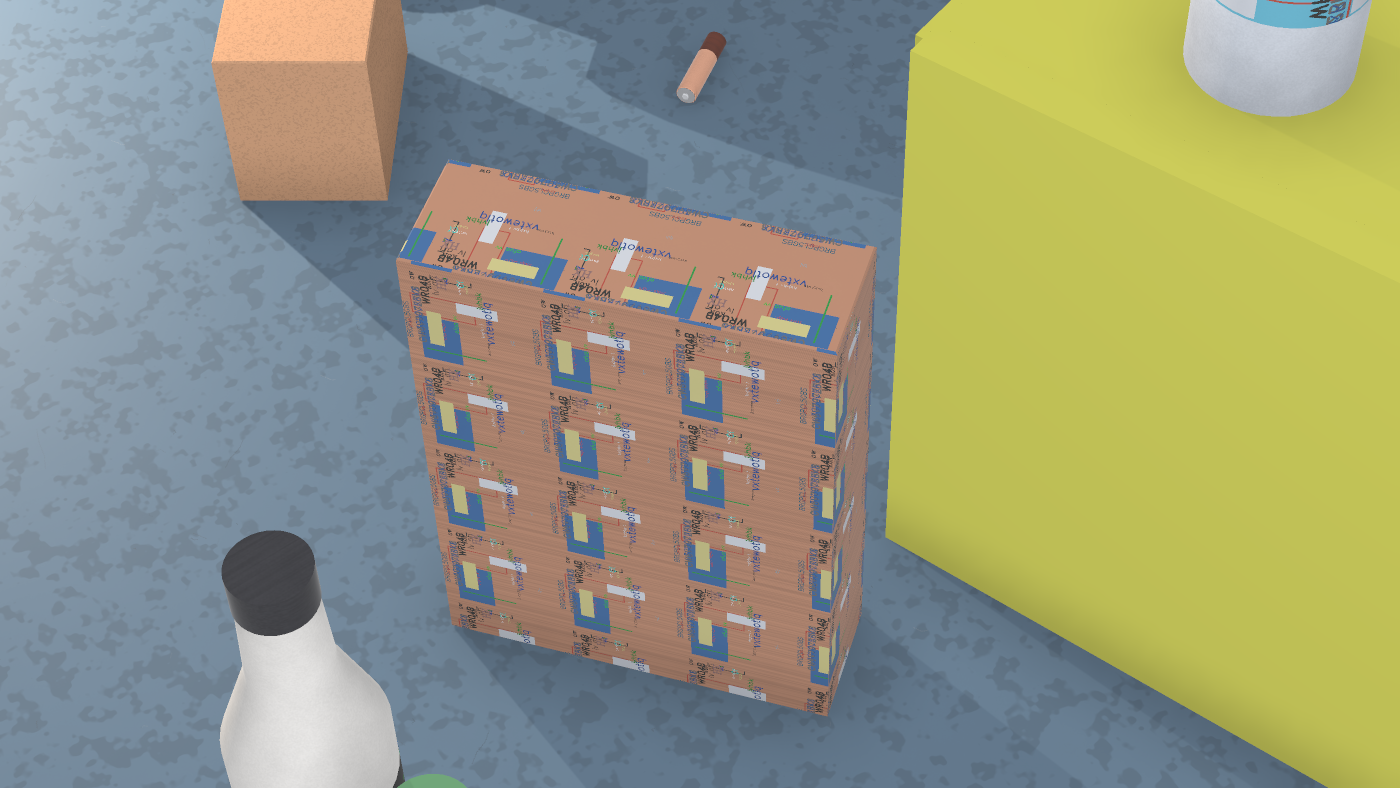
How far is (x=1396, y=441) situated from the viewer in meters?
0.917

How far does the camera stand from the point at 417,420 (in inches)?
47.45

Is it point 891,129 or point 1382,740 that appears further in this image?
point 891,129

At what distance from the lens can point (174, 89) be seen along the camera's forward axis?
4.433ft

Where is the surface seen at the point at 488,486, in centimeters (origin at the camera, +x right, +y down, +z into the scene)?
(-8.2, 3.6, 104.8)

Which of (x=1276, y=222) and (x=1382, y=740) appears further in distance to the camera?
(x=1382, y=740)

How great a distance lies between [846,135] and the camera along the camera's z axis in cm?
131.9

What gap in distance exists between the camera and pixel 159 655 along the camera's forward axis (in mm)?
1124

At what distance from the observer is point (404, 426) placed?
120.3cm

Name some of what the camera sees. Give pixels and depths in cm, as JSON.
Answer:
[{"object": "box", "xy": [311, 96], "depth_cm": 124.5}]

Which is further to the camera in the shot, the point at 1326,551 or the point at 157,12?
the point at 157,12

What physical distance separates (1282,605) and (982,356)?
0.147 meters

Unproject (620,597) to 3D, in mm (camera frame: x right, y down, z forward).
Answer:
(-32, 82, 1077)

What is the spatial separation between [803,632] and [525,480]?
12.5 cm

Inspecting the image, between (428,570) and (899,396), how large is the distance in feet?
0.724

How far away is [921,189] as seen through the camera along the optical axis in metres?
0.991

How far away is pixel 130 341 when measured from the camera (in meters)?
1.240

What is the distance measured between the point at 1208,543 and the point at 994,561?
122mm
